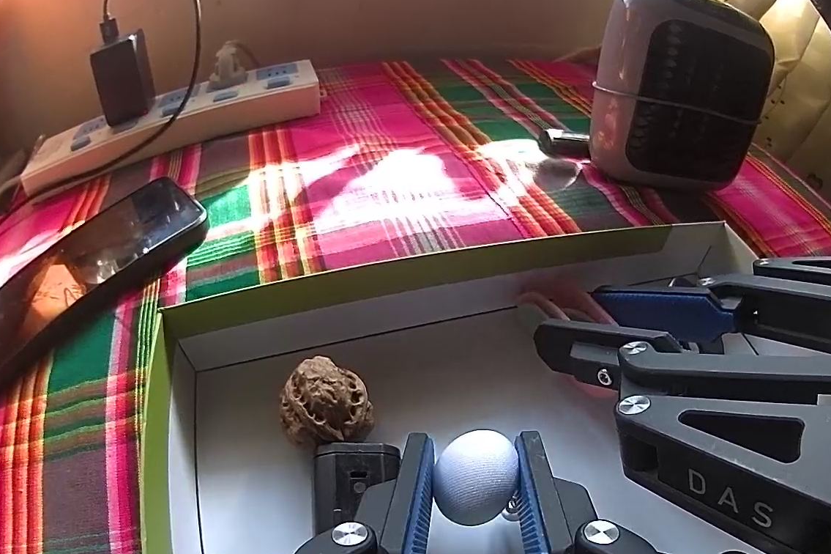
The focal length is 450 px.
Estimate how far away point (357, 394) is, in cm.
12.7
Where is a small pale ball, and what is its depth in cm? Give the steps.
Position in the image: (477, 470)
Endpoints: (475, 430), (475, 525)
Size in the image = 525 - 430 = 95 px
True size ≈ 2.4 cm
Depth = focal length · true size / size in the image = 450 · 2.4 / 95 = 11.4 cm
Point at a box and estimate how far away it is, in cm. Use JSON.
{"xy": [436, 338], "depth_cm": 16.8}
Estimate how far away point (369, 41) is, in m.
0.389
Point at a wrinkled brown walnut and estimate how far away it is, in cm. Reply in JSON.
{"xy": [323, 397], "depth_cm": 11.8}
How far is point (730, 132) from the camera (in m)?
0.229
